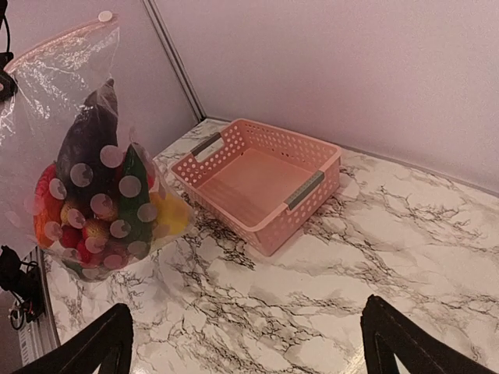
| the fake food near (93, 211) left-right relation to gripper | left |
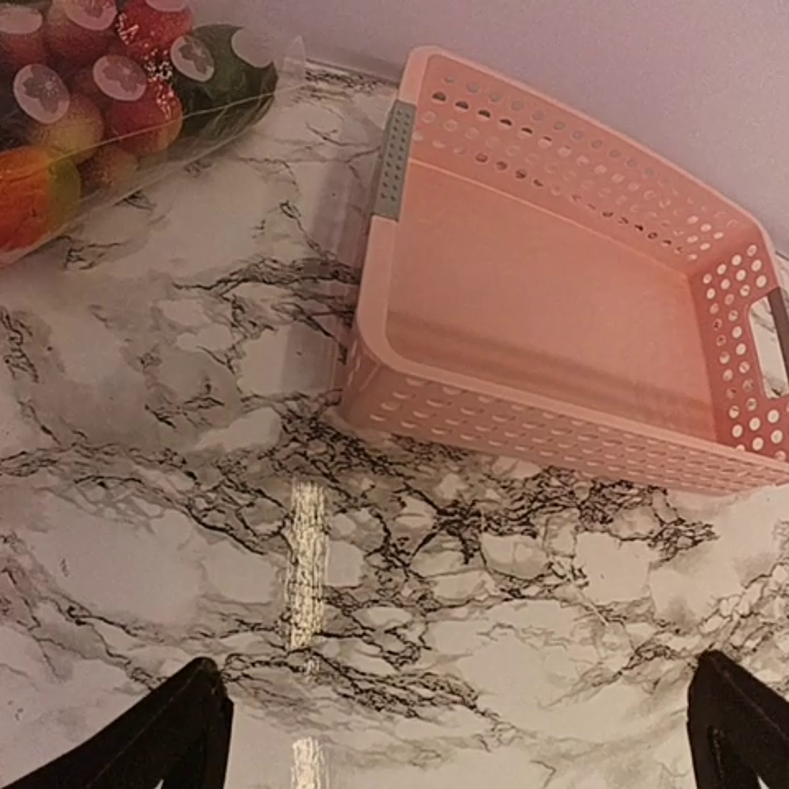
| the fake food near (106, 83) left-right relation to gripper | left |
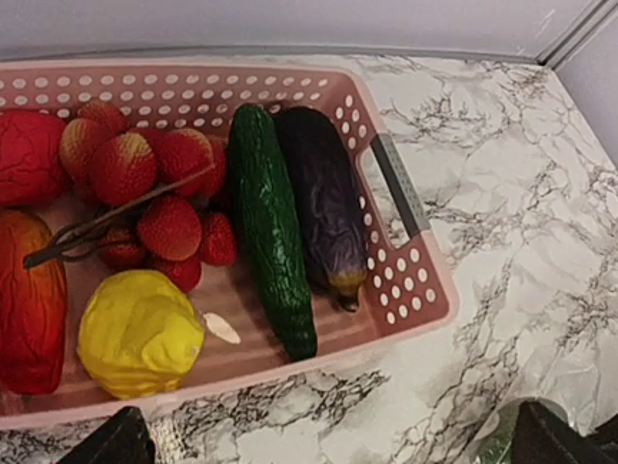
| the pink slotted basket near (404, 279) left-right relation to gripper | right |
